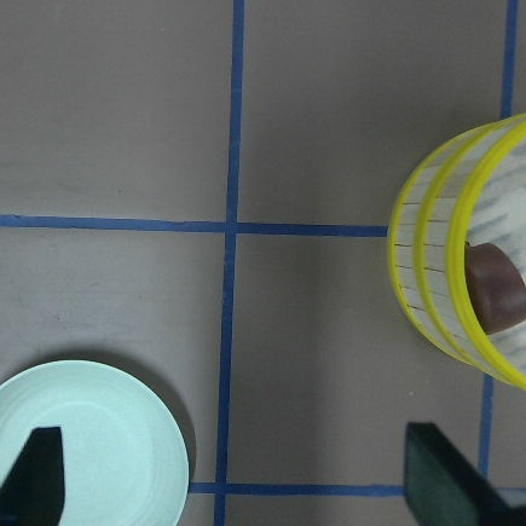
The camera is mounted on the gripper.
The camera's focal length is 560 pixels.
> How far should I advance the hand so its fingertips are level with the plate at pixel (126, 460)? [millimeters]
329 mm
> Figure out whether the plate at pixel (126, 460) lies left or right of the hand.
left
